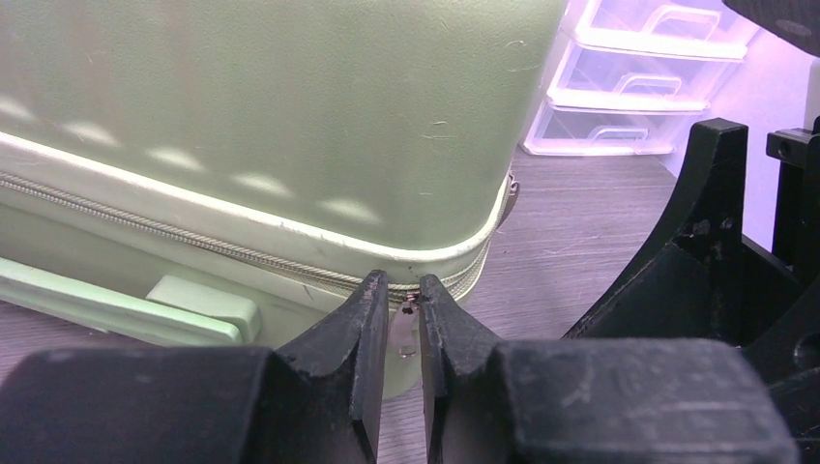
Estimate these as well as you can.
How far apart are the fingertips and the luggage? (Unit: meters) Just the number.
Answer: 0.066
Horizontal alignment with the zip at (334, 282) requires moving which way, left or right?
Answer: left
